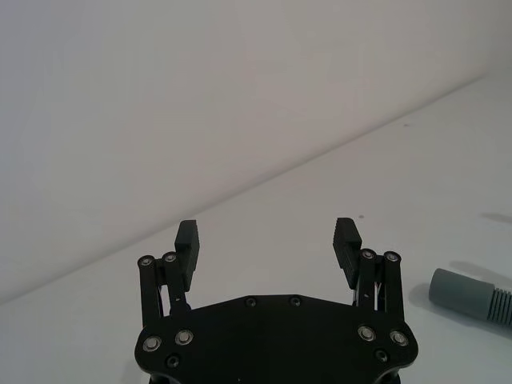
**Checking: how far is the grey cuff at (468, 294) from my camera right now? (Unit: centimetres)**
approx. 21.7 cm

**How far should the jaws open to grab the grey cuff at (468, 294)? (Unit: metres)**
approx. 0.025 m

